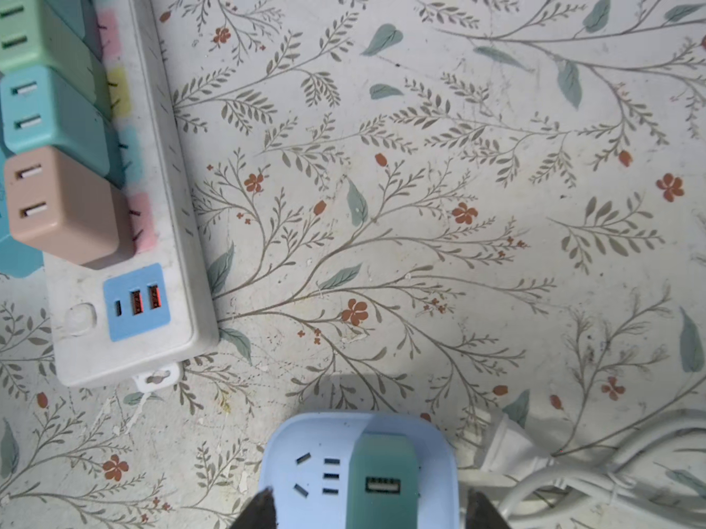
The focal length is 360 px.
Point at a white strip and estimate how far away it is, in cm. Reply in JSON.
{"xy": [130, 350], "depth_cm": 18.8}
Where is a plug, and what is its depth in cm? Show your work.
Position in the image: (379, 504)
Edges: (347, 505), (417, 508)
Span in the image = sqrt((417 - 347)^2 + (508 - 505)^2) = 70 px
Physical span ≈ 2.6 cm
Distance from the camera = focal length * physical span / span in the image = 360 * 2.6 / 70 = 13.4 cm
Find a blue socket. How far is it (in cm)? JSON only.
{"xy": [311, 526], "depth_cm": 16.9}
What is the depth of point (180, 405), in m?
0.212
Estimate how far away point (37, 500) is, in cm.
20.6
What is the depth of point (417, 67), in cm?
24.5
